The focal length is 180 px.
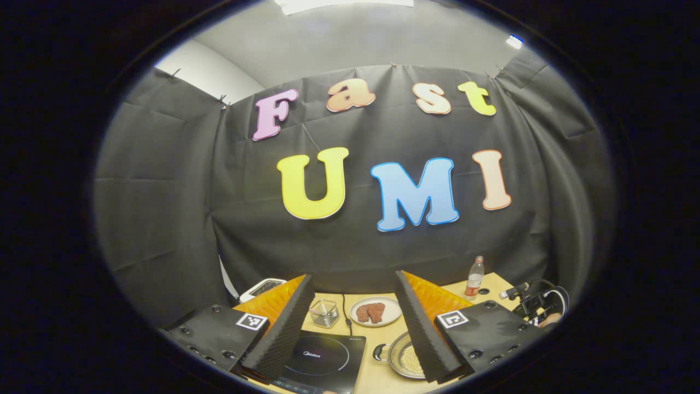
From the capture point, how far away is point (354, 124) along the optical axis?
81.9cm

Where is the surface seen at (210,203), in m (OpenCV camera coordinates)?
(-0.930, 0.035, 0.907)

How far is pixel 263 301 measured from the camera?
9.2 centimetres

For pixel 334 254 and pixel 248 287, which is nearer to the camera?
pixel 334 254

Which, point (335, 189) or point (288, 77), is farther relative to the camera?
point (288, 77)

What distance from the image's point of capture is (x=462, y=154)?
0.728 meters

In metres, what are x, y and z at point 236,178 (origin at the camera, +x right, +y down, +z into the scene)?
(-0.685, -0.143, 0.901)

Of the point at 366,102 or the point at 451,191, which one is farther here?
the point at 366,102

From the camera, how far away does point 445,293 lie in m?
0.094

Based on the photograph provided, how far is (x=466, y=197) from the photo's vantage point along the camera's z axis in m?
0.715

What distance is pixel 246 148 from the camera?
91.0 cm

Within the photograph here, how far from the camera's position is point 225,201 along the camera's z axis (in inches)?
35.23

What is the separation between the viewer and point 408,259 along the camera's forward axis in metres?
0.744

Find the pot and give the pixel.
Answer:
[407,358]

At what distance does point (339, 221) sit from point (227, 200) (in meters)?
0.718

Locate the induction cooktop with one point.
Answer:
[323,358]

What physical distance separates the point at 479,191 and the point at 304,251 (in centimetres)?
94.7

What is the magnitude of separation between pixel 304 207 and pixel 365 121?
1.903 feet

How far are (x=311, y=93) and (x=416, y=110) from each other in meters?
0.632
